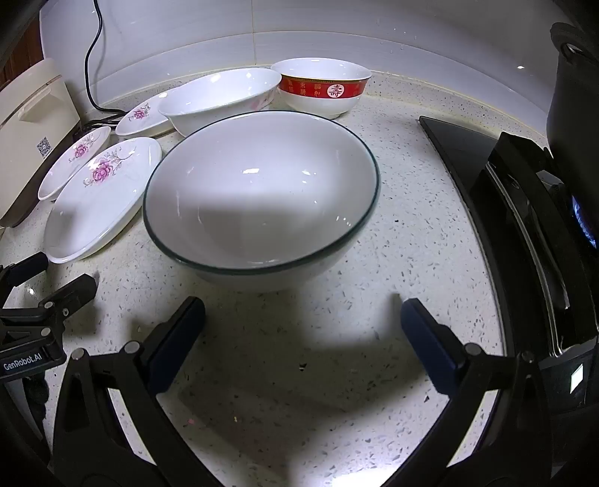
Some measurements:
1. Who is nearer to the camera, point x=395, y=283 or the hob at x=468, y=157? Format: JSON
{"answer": "point x=395, y=283"}
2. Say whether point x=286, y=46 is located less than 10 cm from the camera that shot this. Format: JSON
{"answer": false}
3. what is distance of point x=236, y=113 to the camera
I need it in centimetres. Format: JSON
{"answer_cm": 14.6}
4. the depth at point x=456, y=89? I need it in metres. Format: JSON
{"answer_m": 0.250}
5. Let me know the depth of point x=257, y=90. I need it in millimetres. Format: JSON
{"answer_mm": 195}
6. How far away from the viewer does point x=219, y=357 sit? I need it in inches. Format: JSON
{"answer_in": 3.8}
